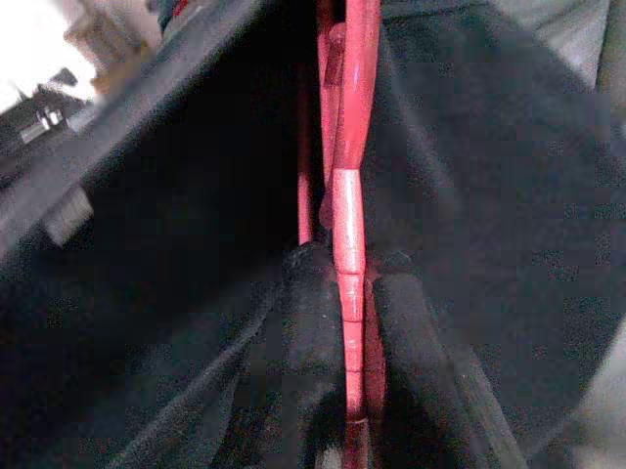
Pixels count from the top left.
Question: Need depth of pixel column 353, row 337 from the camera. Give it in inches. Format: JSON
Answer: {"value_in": 3.0}

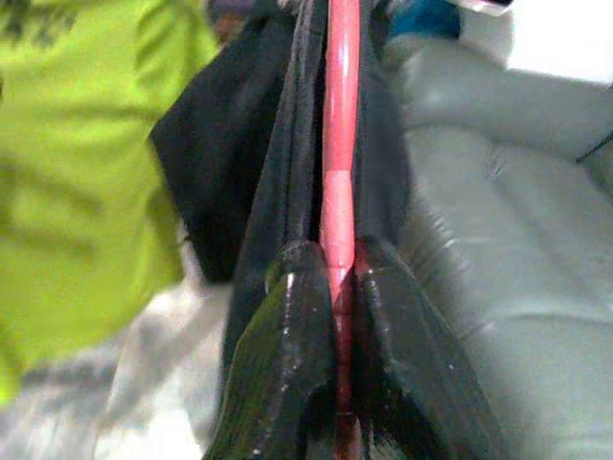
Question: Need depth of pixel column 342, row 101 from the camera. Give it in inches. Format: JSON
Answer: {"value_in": 3.5}

